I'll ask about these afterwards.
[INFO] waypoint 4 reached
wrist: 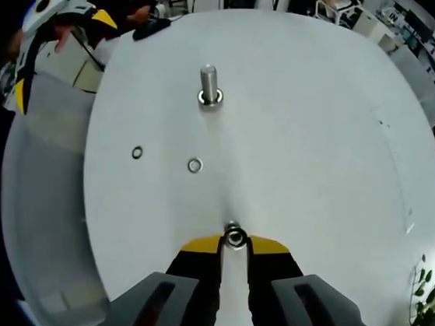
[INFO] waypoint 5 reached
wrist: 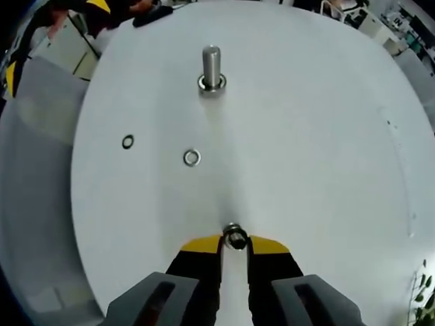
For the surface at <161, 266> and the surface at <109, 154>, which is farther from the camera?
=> The surface at <109, 154> is further.
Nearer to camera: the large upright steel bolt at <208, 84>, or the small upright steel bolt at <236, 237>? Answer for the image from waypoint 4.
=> I'd say the small upright steel bolt.
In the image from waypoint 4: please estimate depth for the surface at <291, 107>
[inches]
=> Roughly 8.9 inches from the viewpoint.
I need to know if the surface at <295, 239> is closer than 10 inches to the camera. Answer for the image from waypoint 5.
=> yes
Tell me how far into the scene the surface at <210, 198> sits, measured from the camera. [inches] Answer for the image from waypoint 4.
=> The surface at <210, 198> sits about 7.5 inches away.
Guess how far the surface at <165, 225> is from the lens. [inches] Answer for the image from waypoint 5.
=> The depth is 6.2 inches.
